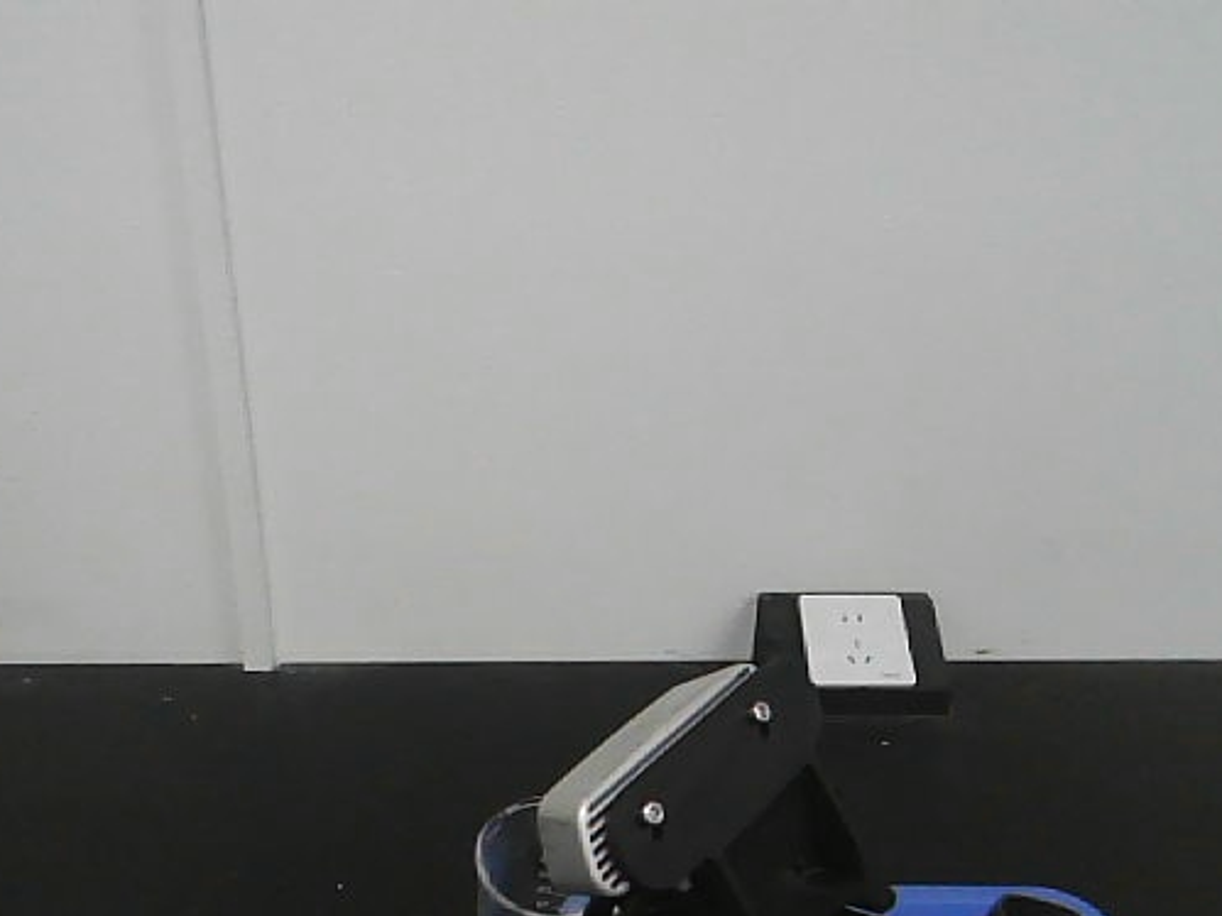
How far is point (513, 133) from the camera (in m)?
0.884
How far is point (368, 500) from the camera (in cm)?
100.3
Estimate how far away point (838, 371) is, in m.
0.961
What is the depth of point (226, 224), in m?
0.904
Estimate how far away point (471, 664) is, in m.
1.069
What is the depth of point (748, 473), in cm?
99.4
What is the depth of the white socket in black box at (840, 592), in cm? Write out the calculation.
Real size ≈ 14.3 cm
Opposite edges: (757, 593), (924, 591)
Apparent size = √((924 − 757)² + (593 − 591)²) = 167 px
Focal length ≈ 1200 px
Distance from the camera = focal length × real size ÷ apparent size = 1200 × 14.3 ÷ 167 = 102.8 cm
